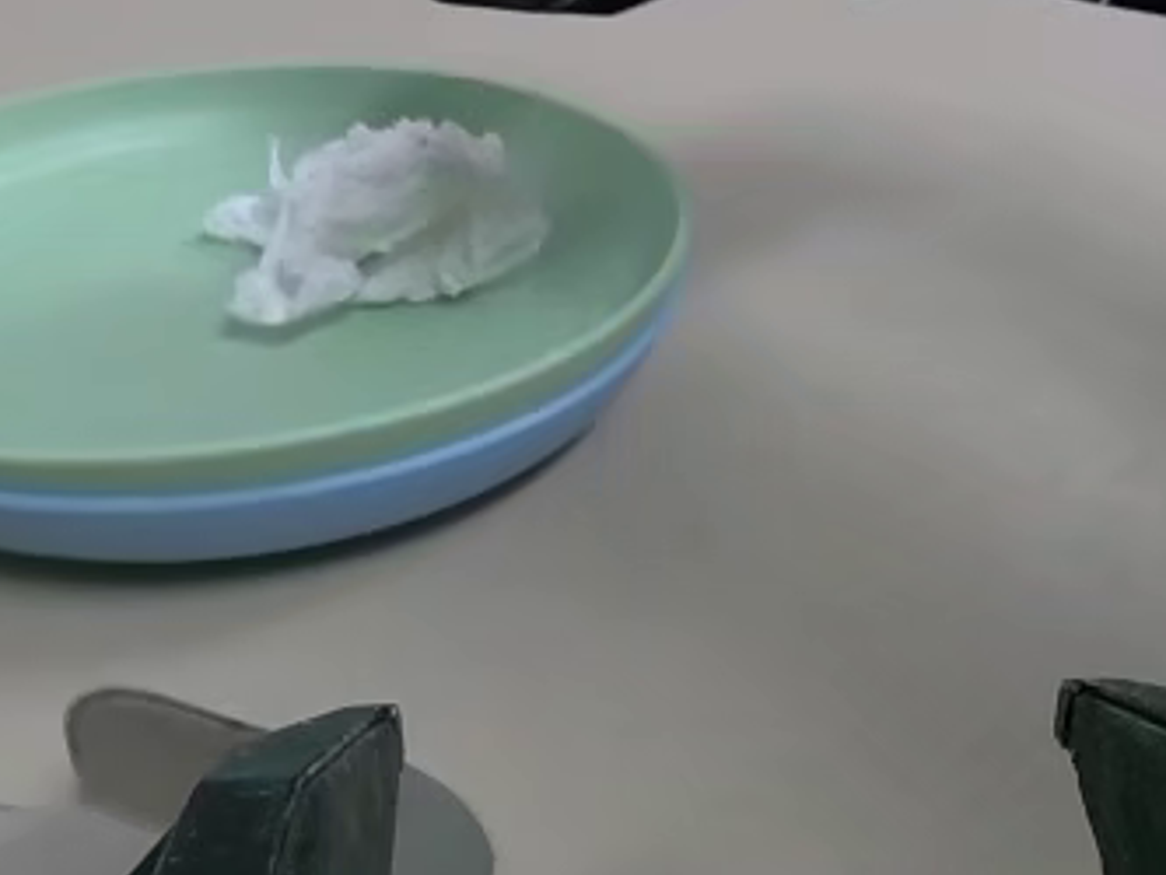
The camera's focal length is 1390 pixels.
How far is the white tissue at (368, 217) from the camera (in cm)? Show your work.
Actual size ≈ 7.2 cm
Endpoints: (231, 241), (528, 190)
Apparent size = √((528 - 231)² + (241 - 190)²) = 301 px
Distance = focal length · actual size / apparent size = 1390 · 7.2 / 301 = 33.2 cm
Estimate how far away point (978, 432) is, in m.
0.287
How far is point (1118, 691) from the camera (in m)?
0.098
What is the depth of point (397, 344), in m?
0.294
